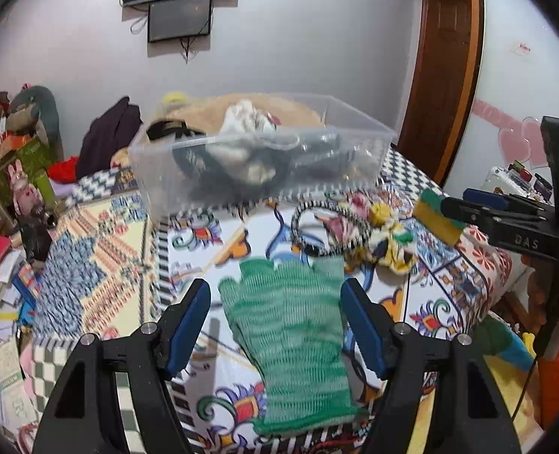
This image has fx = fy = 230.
camera range to the spot at pixel [445, 115]: 1.469 m
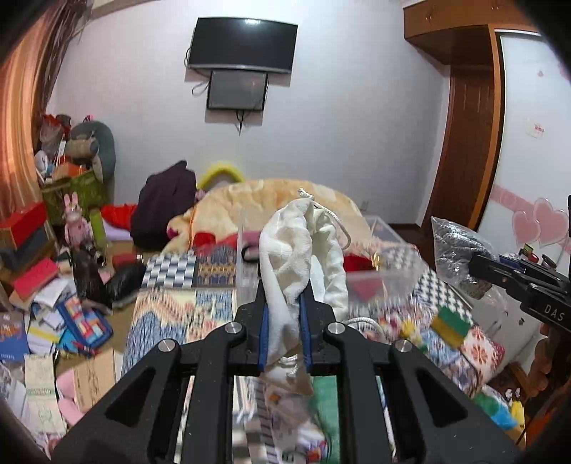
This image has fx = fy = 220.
camera range to the spot at pixel [213, 309]: 0.259 m
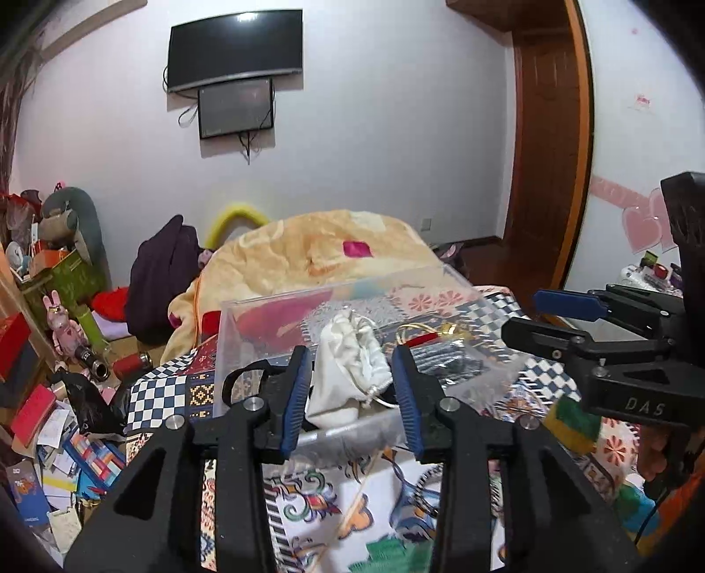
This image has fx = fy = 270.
camera range to the spot at pixel [298, 213]: 1.548 m
